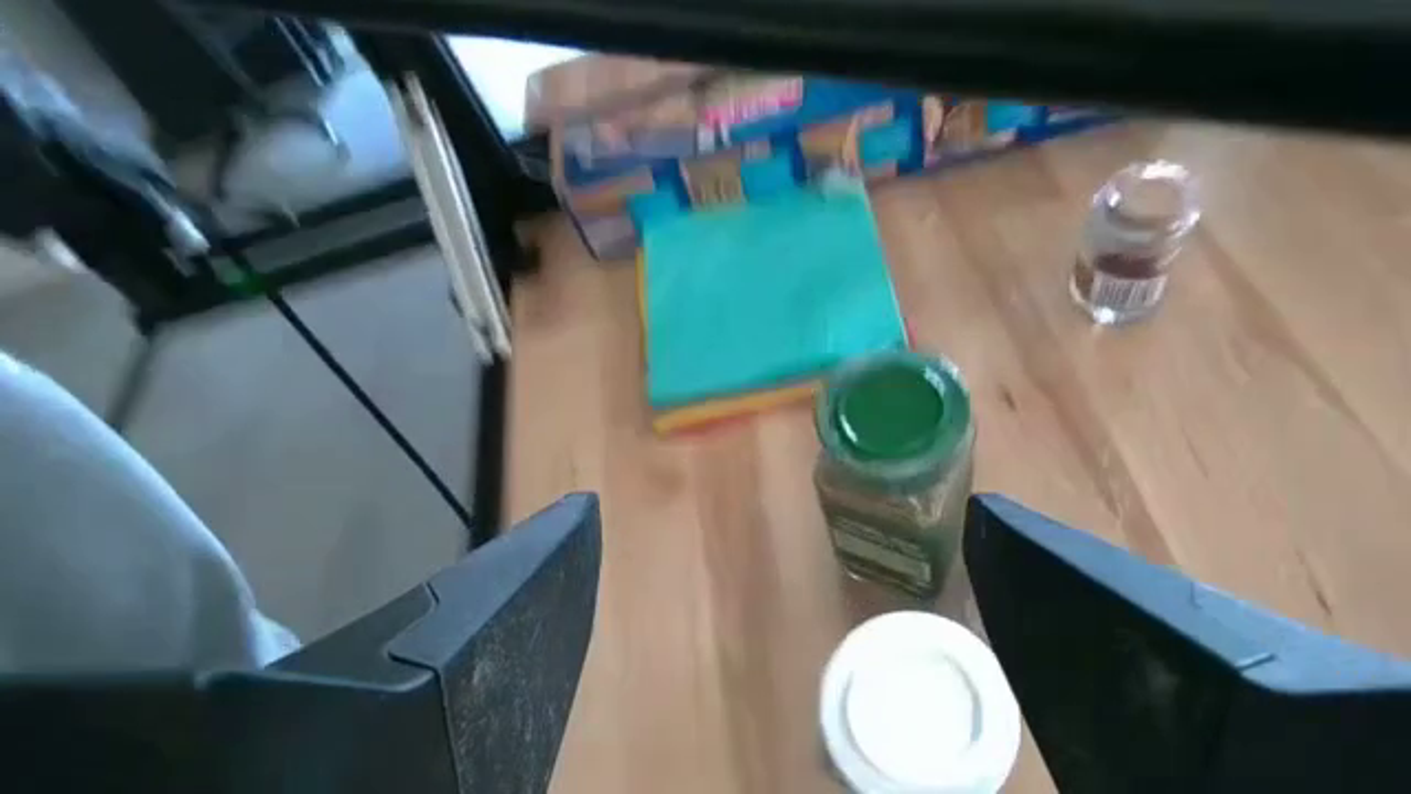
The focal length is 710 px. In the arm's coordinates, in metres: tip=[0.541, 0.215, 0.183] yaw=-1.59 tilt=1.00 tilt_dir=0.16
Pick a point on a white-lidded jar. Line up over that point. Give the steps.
White-lidded jar: pixel (916, 700)
Where the gripper would land: (850, 661)
Gap right in the picture ≈ 0.014 m
Gap up in the picture ≈ -0.010 m
Picture right, in the arm's axes = (cos(yaw), sin(yaw)) = (cos(-1.59), sin(-1.59)) = (-0.019, -1.000)
Picture up, in the arm's axes = (-sin(yaw), cos(yaw)) = (1.000, -0.019)
Move = gap right · picture right + gap up · picture up = 0.014 · (-0.019, -1.000) + (-0.010) · (1.000, -0.019) = (-0.010, -0.014) m
Goal = tip + move = (0.541, 0.215) + (-0.010, -0.014) = (0.531, 0.201) m
Distance to move = √((-0.010)² + (-0.014)²) = 0.017 m
Lined up before the move (within 0.02 m)? 0.017 < 0.02, so yes
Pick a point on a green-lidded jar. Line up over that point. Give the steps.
Green-lidded jar: pixel (894, 470)
Where the gripper would land: (850, 661)
Gap right in the picture ≈ 0.016 m
Gap up in the picture ≈ 0.050 m
Picture right, in the arm's axes = (cos(yaw), sin(yaw)) = (cos(-1.59), sin(-1.59)) = (-0.019, -1.000)
Picture up, in the arm's axes = (-sin(yaw), cos(yaw)) = (1.000, -0.019)
Move = gap right · picture right + gap up · picture up = 0.016 · (-0.019, -1.000) + 0.050 · (1.000, -0.019) = (0.050, -0.017) m
Goal = tip + move = (0.541, 0.215) + (0.050, -0.017) = (0.591, 0.198) m
Distance to move = √(0.050² + (-0.017)²) = 0.053 m
Lined up before the move (within 0.02 m)? 0.053 ≥ 0.02, so no
